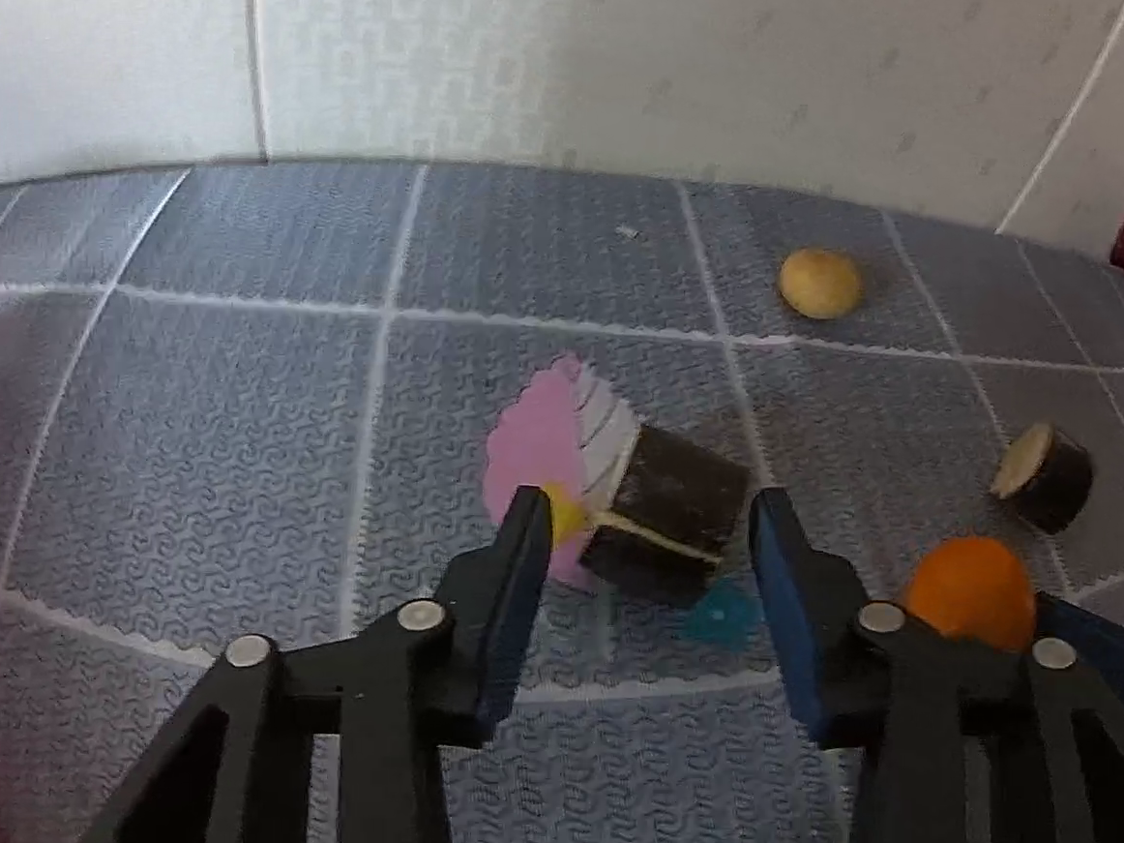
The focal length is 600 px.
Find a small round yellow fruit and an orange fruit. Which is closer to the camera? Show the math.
Small round yellow fruit: pixel (822, 285), depth ≈ 19.6 cm
Orange fruit: pixel (972, 586), depth ≈ 11.5 cm
Depths: 11.5 < 19.6
Closer: orange fruit
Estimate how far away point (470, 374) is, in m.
0.159
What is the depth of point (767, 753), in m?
0.108
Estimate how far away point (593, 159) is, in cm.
24.5
